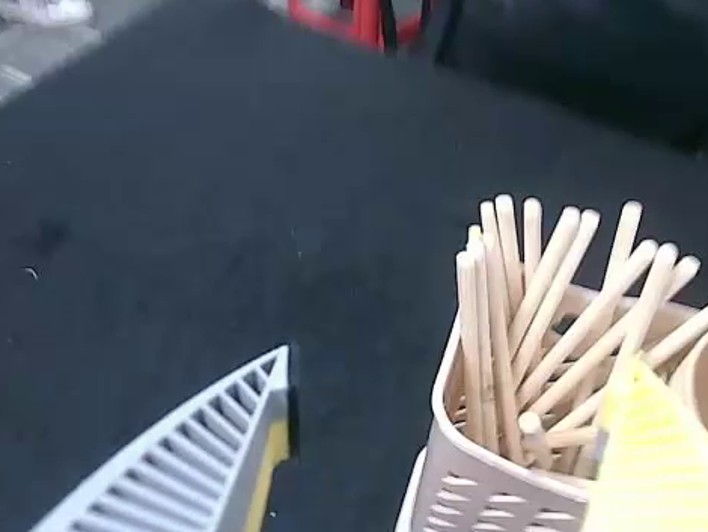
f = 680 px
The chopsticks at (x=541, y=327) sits 27.9 centimeters from the camera.
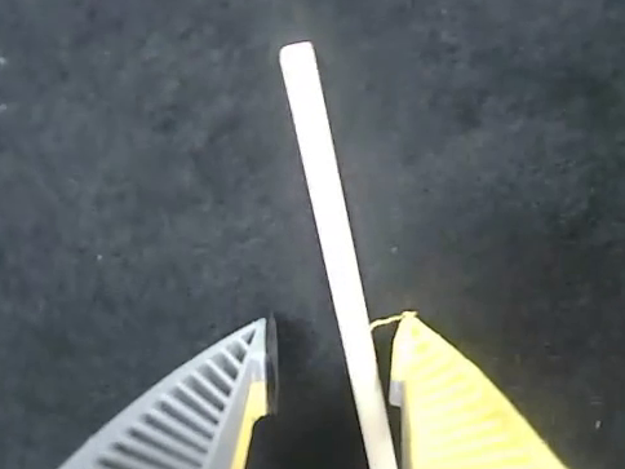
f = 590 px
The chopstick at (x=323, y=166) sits 11.8 centimeters from the camera.
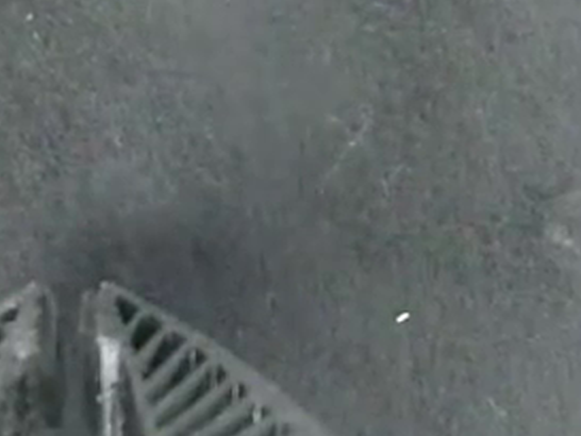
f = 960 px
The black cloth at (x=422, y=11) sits 18.0 centimeters from the camera.
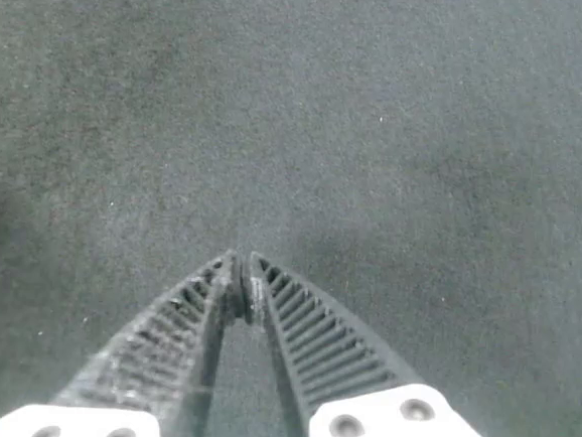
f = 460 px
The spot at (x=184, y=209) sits 17.7 centimeters from the camera.
